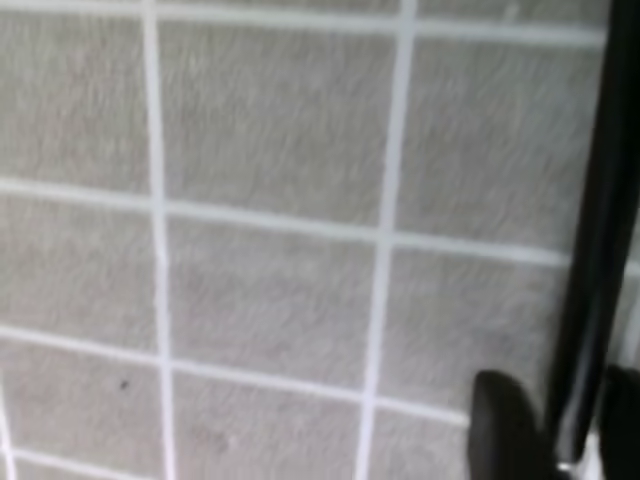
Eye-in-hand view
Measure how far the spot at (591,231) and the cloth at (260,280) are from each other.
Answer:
Straight line: 65 millimeters.
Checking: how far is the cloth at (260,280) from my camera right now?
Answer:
That's 130 millimeters.
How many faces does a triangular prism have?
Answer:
Five
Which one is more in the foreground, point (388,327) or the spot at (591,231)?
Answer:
The spot at (591,231), it seems.
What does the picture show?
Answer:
A blurry close-up of a grey surface with a grid of white lines, with a long black object and dark gripper fingertips at the right.
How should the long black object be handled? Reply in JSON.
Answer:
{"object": "long black object", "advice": "Grip it gently but firmly across its narrow width and lift it slowly so it doesn't twist or slip."}
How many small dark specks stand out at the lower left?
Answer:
Just one
